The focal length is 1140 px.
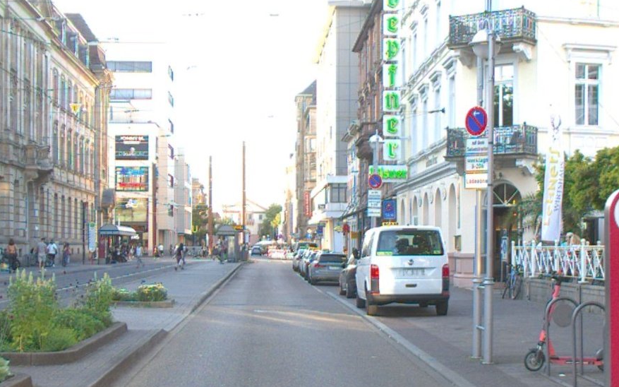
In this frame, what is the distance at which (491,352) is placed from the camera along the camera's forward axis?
51.0ft

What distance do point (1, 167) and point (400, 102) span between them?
27.2 m

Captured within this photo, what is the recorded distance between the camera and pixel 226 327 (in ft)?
69.1

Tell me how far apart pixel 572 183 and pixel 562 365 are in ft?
58.9

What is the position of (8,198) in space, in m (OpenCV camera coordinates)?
(-19.01, 0.29, 71.75)

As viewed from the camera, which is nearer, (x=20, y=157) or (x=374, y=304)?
(x=374, y=304)

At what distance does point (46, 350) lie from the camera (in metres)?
13.3

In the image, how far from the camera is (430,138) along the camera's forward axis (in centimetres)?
5048

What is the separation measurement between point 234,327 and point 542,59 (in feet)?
75.0

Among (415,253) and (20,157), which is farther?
(20,157)

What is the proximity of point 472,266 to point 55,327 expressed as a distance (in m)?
28.6

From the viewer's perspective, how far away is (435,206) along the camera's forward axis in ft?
160

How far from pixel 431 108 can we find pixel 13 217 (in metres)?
33.0

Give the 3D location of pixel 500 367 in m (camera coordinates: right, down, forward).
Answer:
(2.42, 2.11, 14.47)

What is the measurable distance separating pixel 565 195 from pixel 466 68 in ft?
36.7

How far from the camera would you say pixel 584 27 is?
4124 cm

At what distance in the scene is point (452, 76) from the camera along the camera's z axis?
44.9 metres

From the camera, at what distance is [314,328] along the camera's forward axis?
824 inches

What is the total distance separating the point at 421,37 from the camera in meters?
53.2

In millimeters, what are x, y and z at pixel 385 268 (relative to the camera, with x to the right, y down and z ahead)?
(1685, 1607, 25477)
